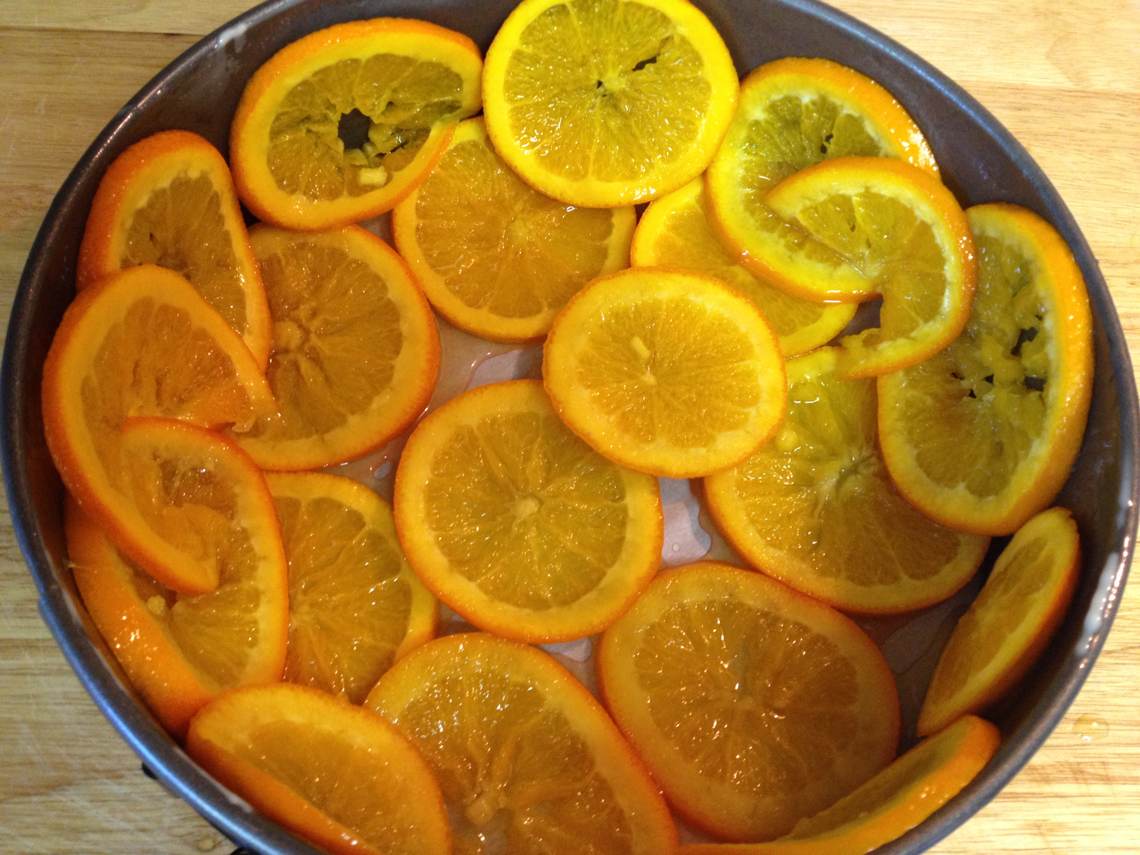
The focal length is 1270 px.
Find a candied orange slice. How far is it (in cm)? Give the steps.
Position in the image: (747, 699)
Edge pixels: (614, 624), (877, 772)
Span in the image = √((877 - 614)² + (772 - 624)²) = 302 px
Real span ≈ 7.0 cm
Depth = focal length · real span / span in the image = 1270 · 7.0 / 302 = 29.4 cm
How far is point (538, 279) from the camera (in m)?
0.317
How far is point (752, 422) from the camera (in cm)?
29.8
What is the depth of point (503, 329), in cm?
31.4
